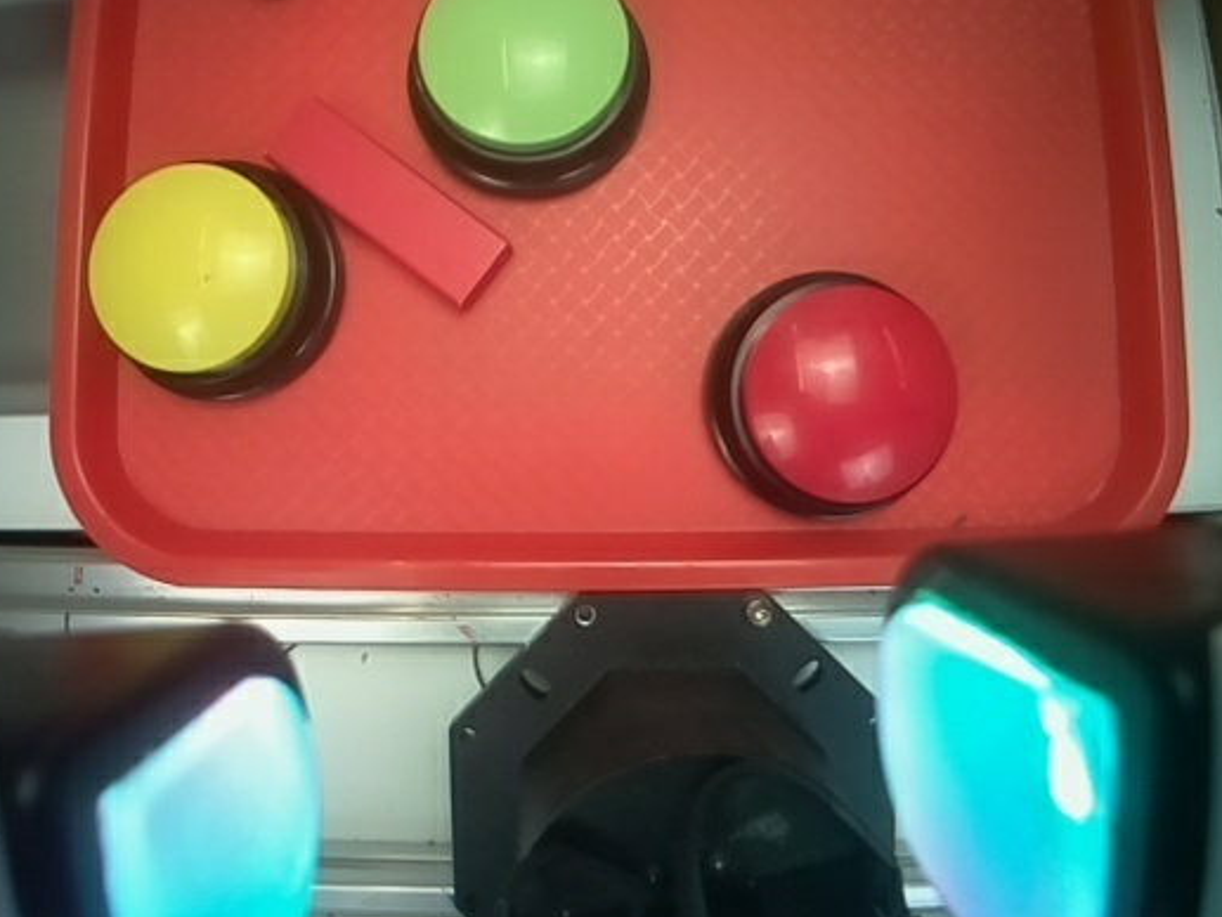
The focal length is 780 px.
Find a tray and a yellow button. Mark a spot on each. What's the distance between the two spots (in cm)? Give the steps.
Tray: pixel (906, 88), depth ≈ 29.3 cm
Yellow button: pixel (190, 258), depth ≈ 24.9 cm
Difference across the image ≈ 26.0 cm
Depth difference = 29.3 - 24.9 = 4.4 cm
Straight-line distance = sqrt(difference across the image^2 + depth difference^2) = sqrt(26.0^2 + 4.4^2) = 26.4 cm
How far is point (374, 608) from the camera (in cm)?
27.6
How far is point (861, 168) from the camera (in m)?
0.290
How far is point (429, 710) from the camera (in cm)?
27.7
